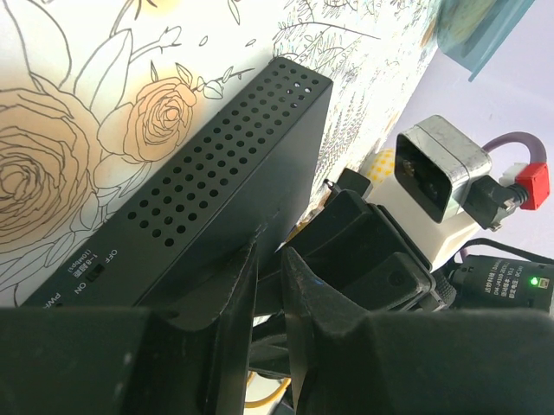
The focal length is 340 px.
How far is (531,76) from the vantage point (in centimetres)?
60.6

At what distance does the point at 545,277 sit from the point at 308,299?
194 millimetres

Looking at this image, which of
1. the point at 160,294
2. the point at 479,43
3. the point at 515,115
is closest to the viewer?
the point at 160,294

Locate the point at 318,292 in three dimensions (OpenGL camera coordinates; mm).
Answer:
(13, -22, -90)

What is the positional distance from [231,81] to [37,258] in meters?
0.079

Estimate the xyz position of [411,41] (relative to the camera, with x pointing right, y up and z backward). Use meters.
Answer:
(0.155, 0.185, -0.367)

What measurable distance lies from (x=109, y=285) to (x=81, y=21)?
62mm

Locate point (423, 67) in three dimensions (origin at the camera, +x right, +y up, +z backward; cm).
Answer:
(27.4, 25.6, -59.9)

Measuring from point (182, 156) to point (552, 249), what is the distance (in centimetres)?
80.8

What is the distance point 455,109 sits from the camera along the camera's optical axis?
67.1 centimetres

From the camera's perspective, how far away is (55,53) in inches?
2.48

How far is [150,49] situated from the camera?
0.081 meters

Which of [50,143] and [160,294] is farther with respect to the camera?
[160,294]

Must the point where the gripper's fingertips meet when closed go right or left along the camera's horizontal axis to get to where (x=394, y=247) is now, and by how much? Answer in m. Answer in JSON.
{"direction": "right", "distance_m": 0.067}

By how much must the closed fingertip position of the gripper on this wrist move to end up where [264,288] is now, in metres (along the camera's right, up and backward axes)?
(-0.002, -0.026, -0.044)

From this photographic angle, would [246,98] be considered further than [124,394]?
Yes

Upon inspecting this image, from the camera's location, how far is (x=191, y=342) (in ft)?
0.145

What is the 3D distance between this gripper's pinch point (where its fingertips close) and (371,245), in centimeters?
6.9

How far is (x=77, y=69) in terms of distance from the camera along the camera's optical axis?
0.224 ft

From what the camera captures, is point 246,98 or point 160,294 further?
point 246,98

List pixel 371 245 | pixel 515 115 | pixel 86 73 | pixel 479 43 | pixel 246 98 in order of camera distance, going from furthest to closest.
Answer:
pixel 515 115
pixel 479 43
pixel 371 245
pixel 246 98
pixel 86 73

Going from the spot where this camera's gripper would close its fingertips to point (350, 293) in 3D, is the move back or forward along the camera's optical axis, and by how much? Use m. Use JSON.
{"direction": "forward", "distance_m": 0.026}

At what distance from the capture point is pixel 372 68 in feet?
0.919

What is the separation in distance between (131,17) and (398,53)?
0.333 meters

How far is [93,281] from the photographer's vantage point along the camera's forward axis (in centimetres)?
8.9

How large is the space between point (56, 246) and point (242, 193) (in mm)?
54

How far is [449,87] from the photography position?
0.664 m
